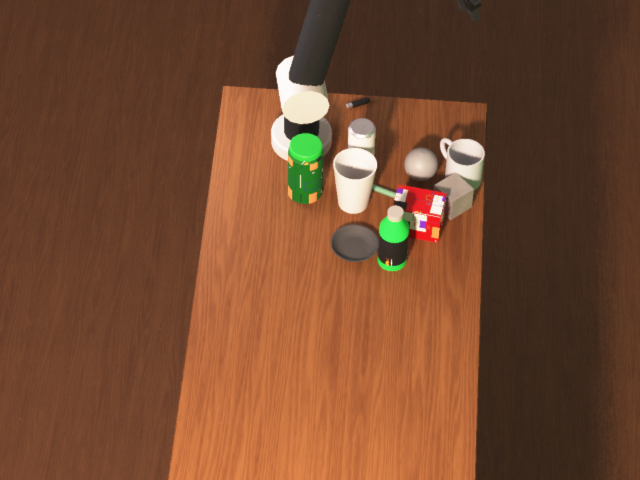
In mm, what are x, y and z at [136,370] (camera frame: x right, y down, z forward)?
(-415, 295, 4865)

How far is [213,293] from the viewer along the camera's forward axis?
4091 mm

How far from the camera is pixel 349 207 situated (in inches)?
165.77

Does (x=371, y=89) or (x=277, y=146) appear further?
(x=371, y=89)

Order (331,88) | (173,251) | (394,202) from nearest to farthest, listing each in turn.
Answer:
(394,202)
(173,251)
(331,88)

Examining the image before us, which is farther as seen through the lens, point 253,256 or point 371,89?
point 371,89

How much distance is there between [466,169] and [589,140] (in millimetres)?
1202

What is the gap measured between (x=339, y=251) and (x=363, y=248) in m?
0.048

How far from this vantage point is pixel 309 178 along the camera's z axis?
164.39 inches

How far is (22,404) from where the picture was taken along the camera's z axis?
479.8cm

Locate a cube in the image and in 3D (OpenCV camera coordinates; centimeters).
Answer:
(455, 195), at (26.4, -8.7, 419.0)

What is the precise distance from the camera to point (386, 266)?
4.128m

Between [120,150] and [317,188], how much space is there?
1.192 meters

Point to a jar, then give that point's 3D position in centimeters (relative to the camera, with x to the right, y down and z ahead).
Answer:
(305,168), at (-2.8, -13.8, 415.2)

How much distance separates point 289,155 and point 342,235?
0.187 m

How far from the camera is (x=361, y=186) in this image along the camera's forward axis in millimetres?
4152

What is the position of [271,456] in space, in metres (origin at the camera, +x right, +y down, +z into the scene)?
(-0.087, 0.388, 3.855)

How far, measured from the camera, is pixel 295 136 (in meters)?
4.164

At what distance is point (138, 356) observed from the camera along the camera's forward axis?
4890 mm
